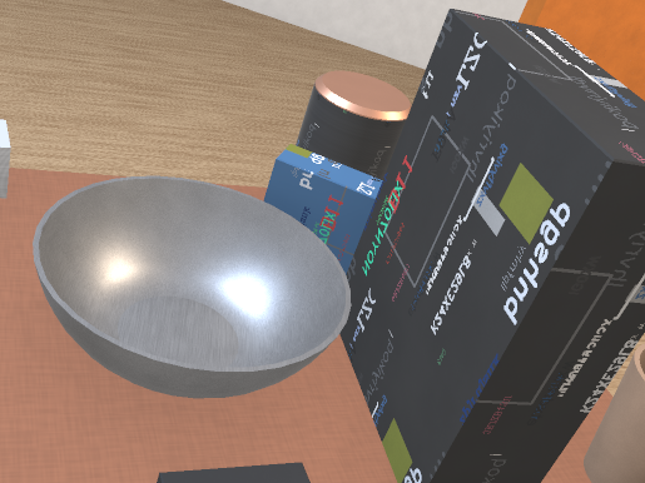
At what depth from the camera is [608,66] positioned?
201.3 centimetres

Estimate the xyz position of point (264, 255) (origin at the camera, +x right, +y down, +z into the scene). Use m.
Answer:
(-0.037, 0.009, 0.499)

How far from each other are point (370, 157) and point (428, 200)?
0.499ft

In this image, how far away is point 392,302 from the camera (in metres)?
0.443

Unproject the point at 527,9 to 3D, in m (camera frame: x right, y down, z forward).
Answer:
(0.474, -0.539, 1.893)

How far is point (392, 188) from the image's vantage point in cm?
45.9

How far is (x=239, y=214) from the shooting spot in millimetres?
503

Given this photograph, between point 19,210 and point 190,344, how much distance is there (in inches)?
6.50

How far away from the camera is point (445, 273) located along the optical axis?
1.293 feet

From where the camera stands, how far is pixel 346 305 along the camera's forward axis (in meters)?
0.432

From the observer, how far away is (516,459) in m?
0.391

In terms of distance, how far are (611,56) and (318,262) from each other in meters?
1.738

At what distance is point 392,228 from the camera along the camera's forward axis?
45.3 centimetres
